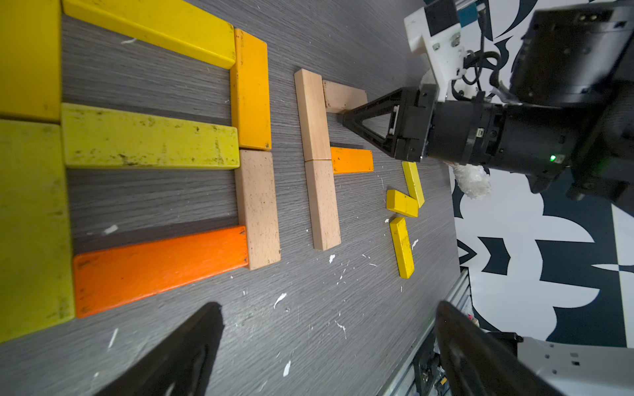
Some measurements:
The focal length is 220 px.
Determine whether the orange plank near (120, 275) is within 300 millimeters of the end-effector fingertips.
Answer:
yes
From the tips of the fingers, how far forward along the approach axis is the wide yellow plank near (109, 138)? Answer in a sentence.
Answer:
The remaining forward travel before the fingers are even with the wide yellow plank near (109, 138) is 0.057 meters.
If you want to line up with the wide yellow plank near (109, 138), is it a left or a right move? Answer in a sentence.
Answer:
With respect to the fingers, the wide yellow plank near (109, 138) is located on the left.
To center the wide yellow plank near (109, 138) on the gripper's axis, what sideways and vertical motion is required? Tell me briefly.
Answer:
Move 0.116 meters left and 0.058 meters up.
